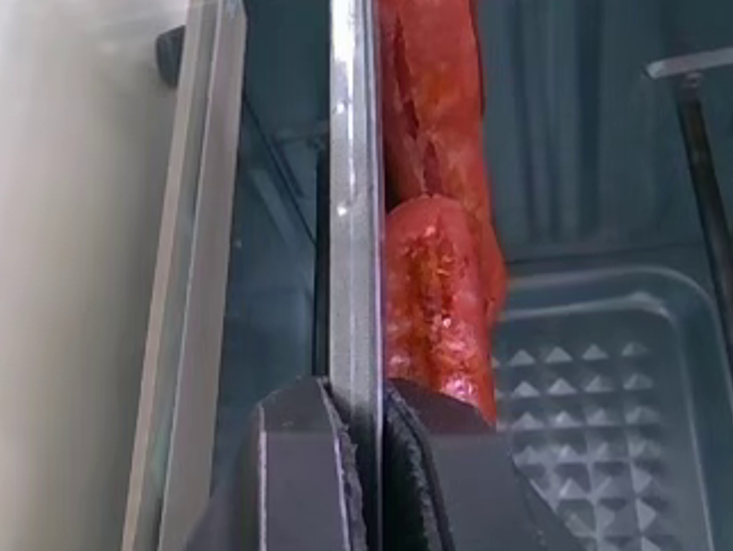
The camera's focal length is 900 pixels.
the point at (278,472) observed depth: 72 mm
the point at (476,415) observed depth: 85 mm
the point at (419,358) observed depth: 106 mm
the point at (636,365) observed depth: 398 mm
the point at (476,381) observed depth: 107 mm
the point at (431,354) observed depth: 107 mm
